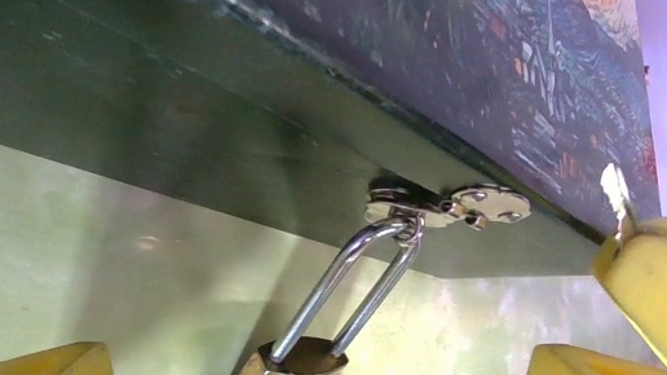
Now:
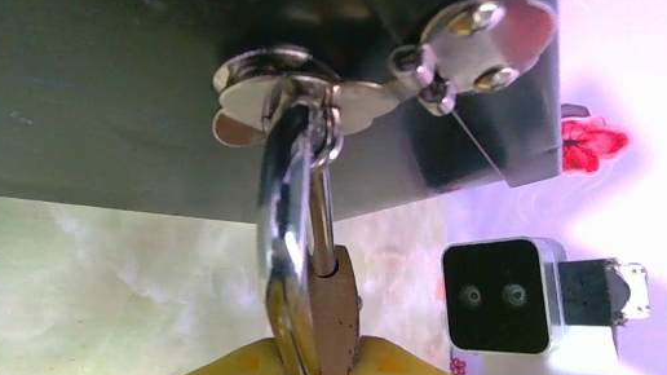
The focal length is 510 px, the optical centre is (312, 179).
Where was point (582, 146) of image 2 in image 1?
out of view
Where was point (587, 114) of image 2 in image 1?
out of view
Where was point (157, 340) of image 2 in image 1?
[430, 305]
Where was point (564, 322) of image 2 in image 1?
out of view
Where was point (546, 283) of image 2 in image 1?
out of view
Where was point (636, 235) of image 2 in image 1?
out of view
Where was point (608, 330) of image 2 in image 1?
out of view
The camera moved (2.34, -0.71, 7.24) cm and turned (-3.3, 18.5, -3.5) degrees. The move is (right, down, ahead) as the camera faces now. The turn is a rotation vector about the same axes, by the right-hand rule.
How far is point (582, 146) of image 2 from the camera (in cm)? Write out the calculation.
In image 1: out of view, so can't triangulate
Depth by eye: about 59.3 cm
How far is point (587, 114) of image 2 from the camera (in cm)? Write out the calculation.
In image 1: out of view, so can't triangulate
Depth by eye: about 59.7 cm
